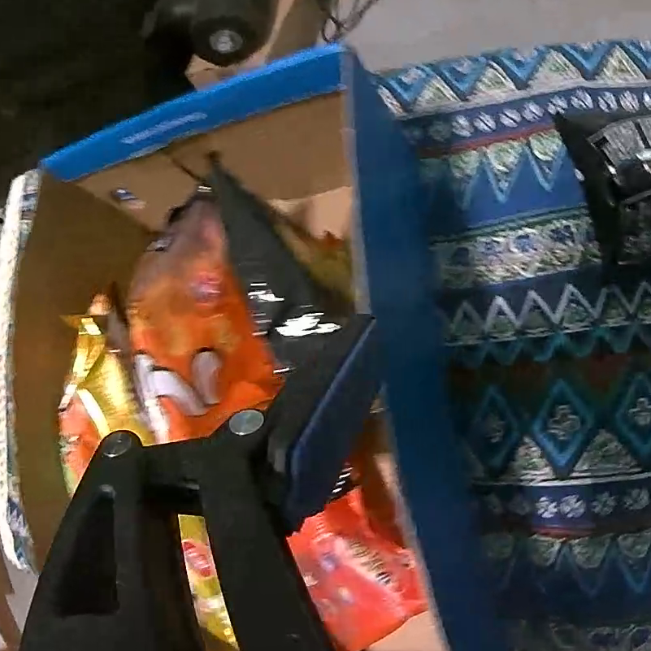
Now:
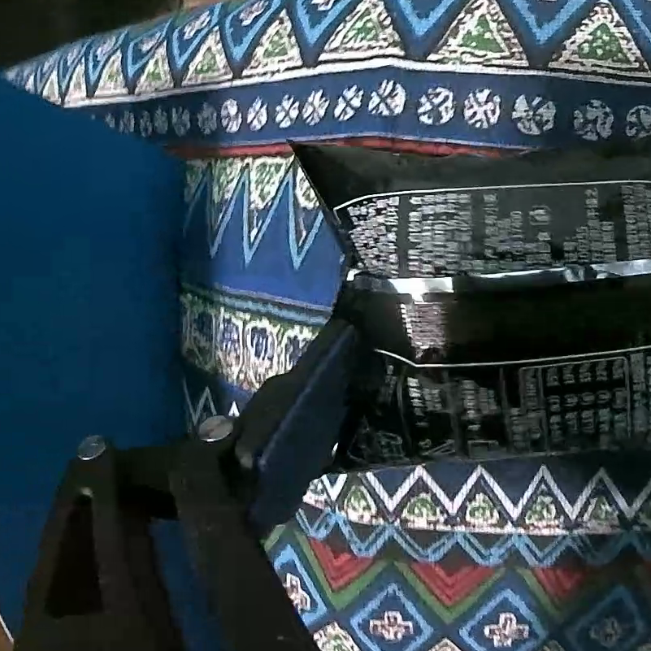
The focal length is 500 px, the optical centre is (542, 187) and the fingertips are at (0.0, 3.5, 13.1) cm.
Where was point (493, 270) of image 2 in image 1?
out of view
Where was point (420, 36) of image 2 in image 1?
[590, 70]
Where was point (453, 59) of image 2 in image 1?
[610, 80]
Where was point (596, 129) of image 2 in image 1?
out of view
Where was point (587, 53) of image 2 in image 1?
out of view
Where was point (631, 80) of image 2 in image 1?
out of view
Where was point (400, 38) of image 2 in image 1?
[580, 72]
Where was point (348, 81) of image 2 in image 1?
[554, 96]
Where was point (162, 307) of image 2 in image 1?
[426, 250]
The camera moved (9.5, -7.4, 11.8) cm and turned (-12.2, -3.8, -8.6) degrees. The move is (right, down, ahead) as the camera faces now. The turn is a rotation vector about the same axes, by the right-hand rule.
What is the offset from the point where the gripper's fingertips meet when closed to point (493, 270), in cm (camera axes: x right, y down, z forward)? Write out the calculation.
Same point in image 1: out of view, so can't triangulate
Depth by eye: about 9.6 cm
Right of the camera = (x - centre x) * depth / focal length = (493 - 542) * 9.6 / 500 = -0.9 cm
Down from the camera = (y - centre y) * depth / focal length = (270 - 187) * 9.6 / 500 = 1.6 cm
From the fingertips = (right, down, depth) - fingertips = (-0.9, 1.6, 9.6) - (0.0, 3.5, 13.1) = (-0.9, -1.9, -3.5) cm
Would the fingertips close on that exact spot? no
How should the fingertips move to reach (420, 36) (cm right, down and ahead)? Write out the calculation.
Same point in image 1: (590, 70)
Lens distortion: small
With the camera's turn undone = (590, 70) rotated by (12.2, 3.8, 8.6) degrees = (656, -39)
Disparity in x = 656 - 420 = 236 px
Pixels from centre = 656 - 542 = 114 px
Depth = (focal length * move right - pixels from centre * move ahead) / disparity = (500 * 9.5 - 114 * 11.8) / 236 = (4750 - 1345.2) / 236 = 3404.8 / 236 = 14.4 cm
Right of the camera: about -3.7 cm
Down from the camera: about -4.6 cm
From the fingertips = (right, down, depth) - fingertips = (-3.7, -4.6, 14.4) - (0.0, 3.5, 13.1) = (-3.7, -8.1, 1.3) cm
Would the fingertips close on that exact spot? no
